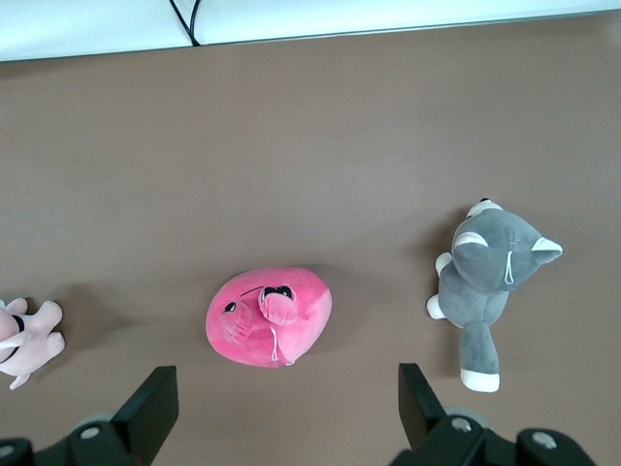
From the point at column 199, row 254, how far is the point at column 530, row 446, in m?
~0.601m

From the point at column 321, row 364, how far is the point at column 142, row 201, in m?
~0.415m

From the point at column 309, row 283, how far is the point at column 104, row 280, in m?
~0.368m

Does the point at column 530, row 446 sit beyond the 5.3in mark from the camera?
nope

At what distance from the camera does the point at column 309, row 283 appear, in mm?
The depth is 543mm.

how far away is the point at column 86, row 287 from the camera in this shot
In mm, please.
It's 644mm away.

